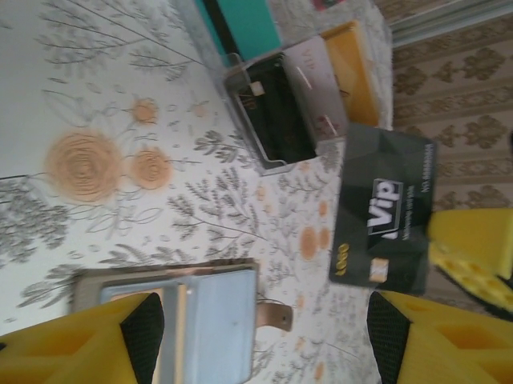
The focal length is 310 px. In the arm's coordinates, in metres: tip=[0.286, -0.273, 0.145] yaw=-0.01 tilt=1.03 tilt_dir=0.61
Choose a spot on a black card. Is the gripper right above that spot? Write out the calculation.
Black card: pixel (385, 202)
Spot straight below the gripper: (77, 267)
Gap right in the picture: about 0.094 m
Gap up in the picture: about 0.033 m
Picture right, in the arm's axes = (cos(yaw), sin(yaw)) = (cos(-0.01), sin(-0.01)) = (1.000, -0.010)
Picture up, in the arm's axes = (-sin(yaw), cos(yaw)) = (0.010, 1.000)
Move = gap right * picture right + gap up * picture up = 0.094 * (1.000, -0.010) + 0.033 * (0.010, 1.000) = (0.094, 0.032) m
Target = tip + move = (0.286, -0.273) + (0.094, 0.032) = (0.380, -0.241) m
Distance to move = sqrt(0.094^2 + 0.032^2) = 0.099 m
Lined up (within 0.02 m)? 0.099 >= 0.02, so no
